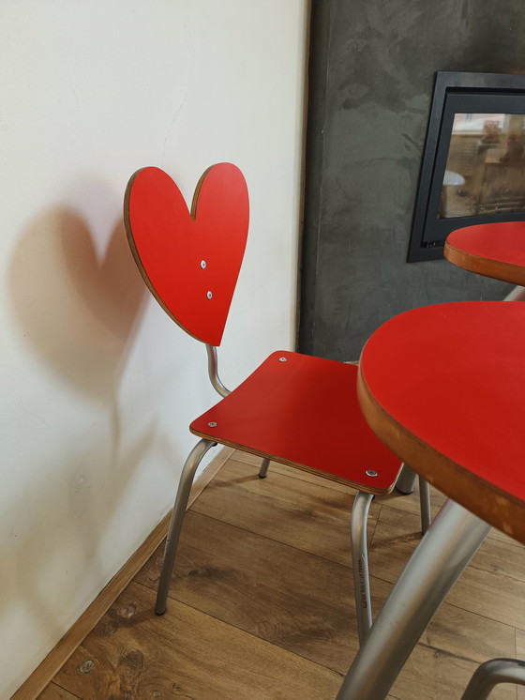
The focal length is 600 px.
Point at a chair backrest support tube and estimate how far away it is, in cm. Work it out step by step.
Pixel: (215, 371)
Opposite edges: (206, 342), (222, 396)
Apparent size = √((222 - 206)² + (396 - 342)²) = 56 px
Actual size ≈ 9.9 cm
Distance = focal length · actual size / apparent size = 600 · 9.9 / 56 = 106.1 cm
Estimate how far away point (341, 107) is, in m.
1.454
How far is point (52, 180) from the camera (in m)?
0.821
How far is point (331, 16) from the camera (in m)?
1.346
